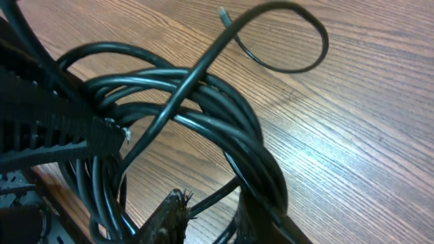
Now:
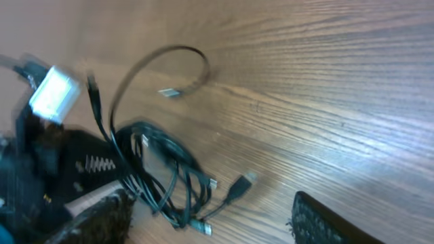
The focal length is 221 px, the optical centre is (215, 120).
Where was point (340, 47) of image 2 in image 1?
[396, 62]
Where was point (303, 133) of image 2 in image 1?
[336, 136]
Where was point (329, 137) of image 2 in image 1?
[364, 148]
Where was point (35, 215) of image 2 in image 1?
moved
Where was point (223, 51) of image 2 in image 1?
[263, 21]
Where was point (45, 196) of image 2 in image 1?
moved
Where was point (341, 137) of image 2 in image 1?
[376, 151]
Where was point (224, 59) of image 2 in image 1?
[262, 31]
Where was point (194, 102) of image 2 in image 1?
[212, 66]
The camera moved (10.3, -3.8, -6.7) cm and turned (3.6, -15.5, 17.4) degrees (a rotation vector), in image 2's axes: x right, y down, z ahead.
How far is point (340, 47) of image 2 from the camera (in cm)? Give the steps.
Same point in image 1: (396, 62)
Lens distortion: small
Corrected for the turn = (396, 62) rotated by (-3.6, 15.5, -17.4) degrees = (484, -15)
Parallax in x = 484 − 340 = 144 px
Pixels from centre = 484 − 215 = 269 px
Depth = (focal length × move right − pixels from centre × move ahead) ÷ parallax = (221 × 10.3 − 269 × (-6.7)) ÷ 144 = (2276.3 − (-1802.3)) ÷ 144 = 4078.6 ÷ 144 = 28.3 cm
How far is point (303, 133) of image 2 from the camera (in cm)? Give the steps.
Same point in image 1: (336, 136)
Lens distortion: small
Corrected for the turn = (336, 136) rotated by (-3.6, 15.5, -17.4) degrees = (431, 99)
Parallax in x = 431 − 303 = 128 px
Pixels from centre = 431 − 215 = 216 px
Depth = (focal length × move right − pixels from centre × move ahead) ÷ parallax = (221 × 10.3 − 216 × (-6.7)) ÷ 128 = (2276.3 − (-1447.2)) ÷ 128 = 3723.5 ÷ 128 = 29.1 cm
